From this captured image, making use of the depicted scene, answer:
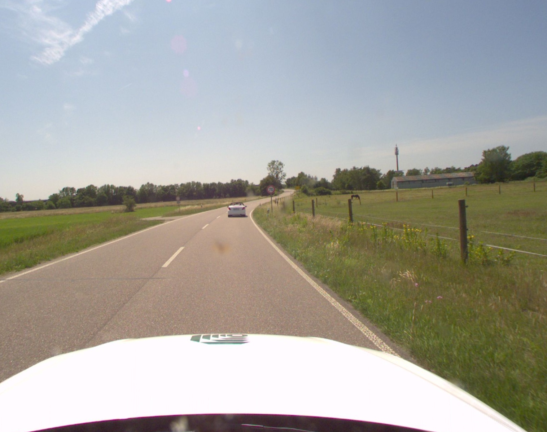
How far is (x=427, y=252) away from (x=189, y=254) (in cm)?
608

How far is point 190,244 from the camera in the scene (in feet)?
41.3

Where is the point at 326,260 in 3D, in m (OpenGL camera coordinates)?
(1.11, -1.00, -8.23)

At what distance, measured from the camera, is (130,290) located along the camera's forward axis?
602cm

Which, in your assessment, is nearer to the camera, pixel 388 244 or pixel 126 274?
pixel 126 274

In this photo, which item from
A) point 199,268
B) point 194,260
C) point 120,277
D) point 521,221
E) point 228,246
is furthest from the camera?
point 521,221

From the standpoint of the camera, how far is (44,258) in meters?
9.06

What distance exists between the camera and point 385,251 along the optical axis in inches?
384

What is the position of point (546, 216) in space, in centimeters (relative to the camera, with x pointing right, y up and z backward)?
(1351, 4, -2041)

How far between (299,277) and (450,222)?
15.0m

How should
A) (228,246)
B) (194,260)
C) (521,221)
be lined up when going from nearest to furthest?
(194,260), (228,246), (521,221)

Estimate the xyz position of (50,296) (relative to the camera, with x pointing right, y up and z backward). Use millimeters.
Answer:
(-3766, -1369, -5421)

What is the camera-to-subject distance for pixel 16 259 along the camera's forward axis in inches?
345

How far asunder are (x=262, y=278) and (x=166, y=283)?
191cm

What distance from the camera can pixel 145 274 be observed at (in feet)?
24.2

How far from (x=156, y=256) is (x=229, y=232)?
7.56 m

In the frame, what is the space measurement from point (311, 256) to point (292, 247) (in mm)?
2241

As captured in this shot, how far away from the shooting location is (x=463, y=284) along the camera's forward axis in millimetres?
6129

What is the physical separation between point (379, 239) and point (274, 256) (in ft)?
12.8

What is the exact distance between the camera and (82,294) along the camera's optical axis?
5593 mm

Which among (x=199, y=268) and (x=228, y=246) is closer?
(x=199, y=268)

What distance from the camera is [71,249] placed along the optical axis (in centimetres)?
1074

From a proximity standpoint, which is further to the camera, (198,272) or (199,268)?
(199,268)
